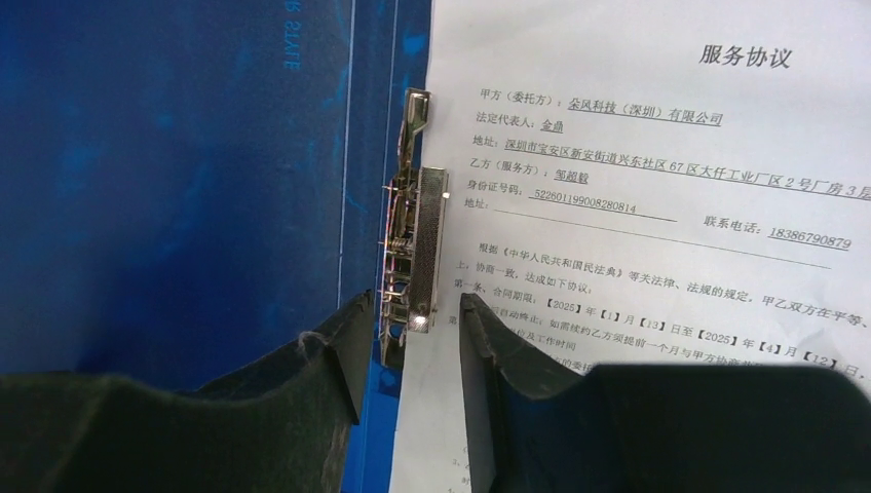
[INFO] gripper proximity winner the metal clip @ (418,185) vs the Chinese sheet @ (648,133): the metal clip
